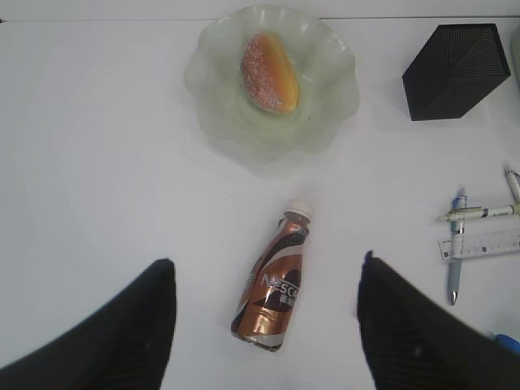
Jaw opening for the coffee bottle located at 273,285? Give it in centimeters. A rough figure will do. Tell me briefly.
Looks like 5 cm.
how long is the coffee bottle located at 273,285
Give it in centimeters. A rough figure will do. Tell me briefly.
Approximately 15 cm.
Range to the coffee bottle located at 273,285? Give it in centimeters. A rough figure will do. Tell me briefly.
Maybe 42 cm.
